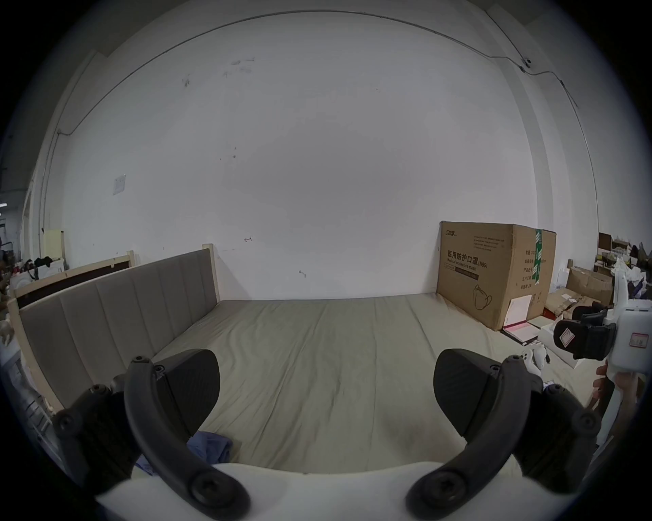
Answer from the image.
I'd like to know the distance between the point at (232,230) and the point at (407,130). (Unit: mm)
Straight-line distance, the point at (232,230) to the point at (407,130): 1307 millimeters.

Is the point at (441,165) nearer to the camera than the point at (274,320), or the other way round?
Of the point at (274,320) and the point at (441,165), the lower depth value goes to the point at (274,320).

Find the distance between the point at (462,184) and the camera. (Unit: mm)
The distance between the lens and the point at (462,184) is 1083 millimeters.

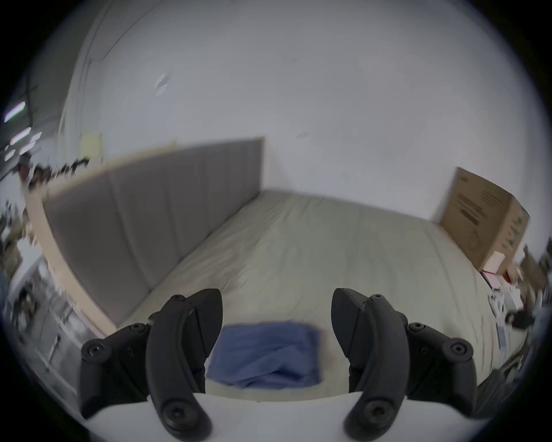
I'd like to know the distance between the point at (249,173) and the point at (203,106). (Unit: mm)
Straight-line distance, the point at (249,173) to the point at (203,106): 793 millimeters.

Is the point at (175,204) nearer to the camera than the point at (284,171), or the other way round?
Of the point at (284,171) and the point at (175,204), the lower depth value goes to the point at (175,204).

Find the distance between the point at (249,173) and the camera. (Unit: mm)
The distance between the lens and the point at (249,173) is 880 millimeters.

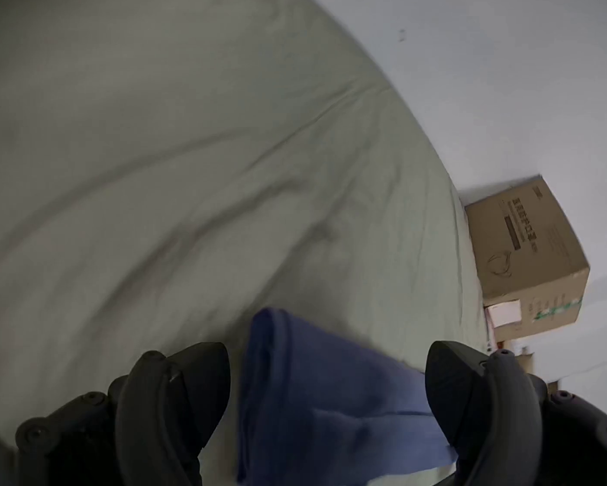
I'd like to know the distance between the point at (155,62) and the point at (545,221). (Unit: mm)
Straight-line distance, the point at (155,62) to the point at (545,221): 1309 millimeters.

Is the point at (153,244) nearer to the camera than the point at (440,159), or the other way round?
Of the point at (440,159) and the point at (153,244), the lower depth value goes to the point at (153,244).

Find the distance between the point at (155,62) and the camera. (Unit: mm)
The distance between the lens and the point at (155,62) is 120 millimeters.

